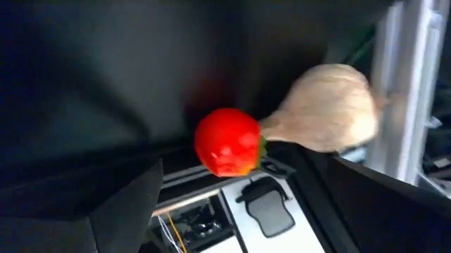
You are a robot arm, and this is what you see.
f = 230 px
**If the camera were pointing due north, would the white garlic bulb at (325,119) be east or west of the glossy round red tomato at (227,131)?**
east

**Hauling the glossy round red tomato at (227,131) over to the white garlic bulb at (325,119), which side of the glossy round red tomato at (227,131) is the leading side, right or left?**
right

